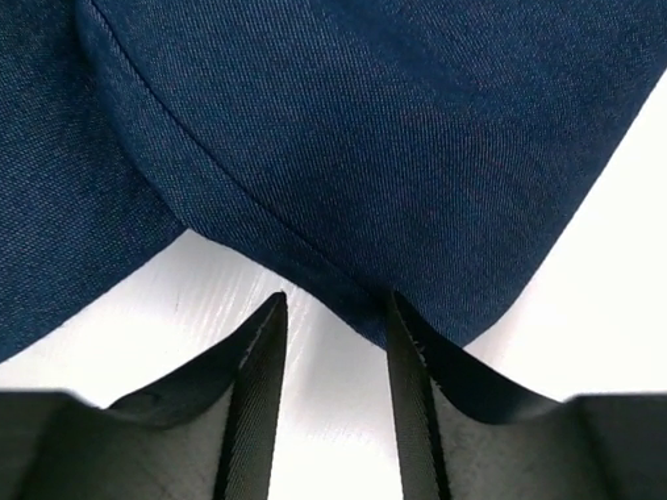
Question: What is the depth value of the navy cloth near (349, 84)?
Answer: 0.121 metres.

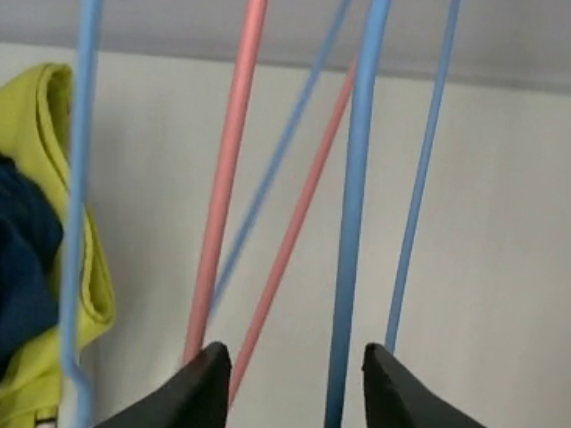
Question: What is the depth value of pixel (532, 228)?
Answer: 0.502 metres.

